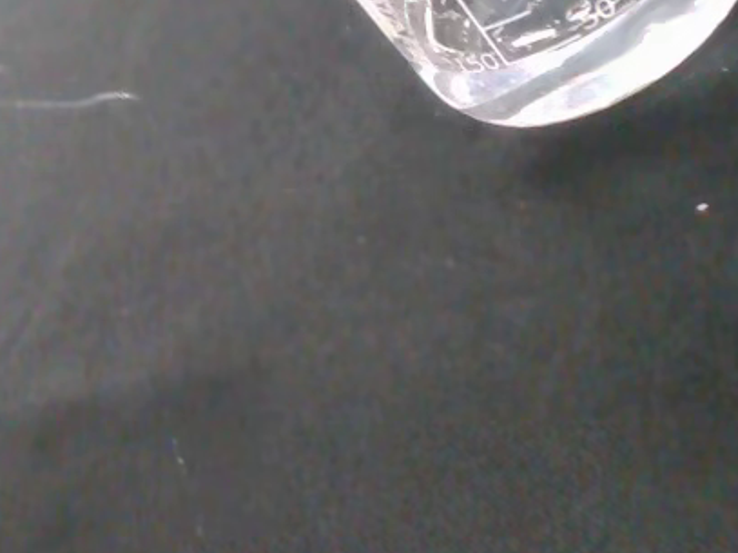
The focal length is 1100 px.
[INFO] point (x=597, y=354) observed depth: 6 inches.
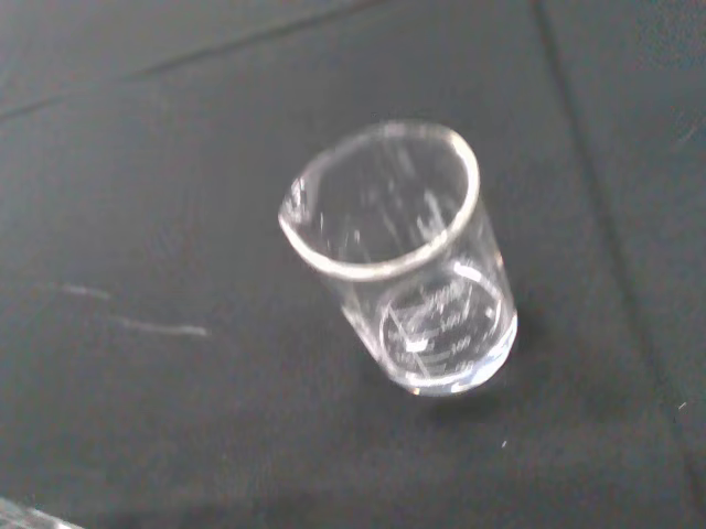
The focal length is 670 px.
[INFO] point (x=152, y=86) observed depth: 20 inches.
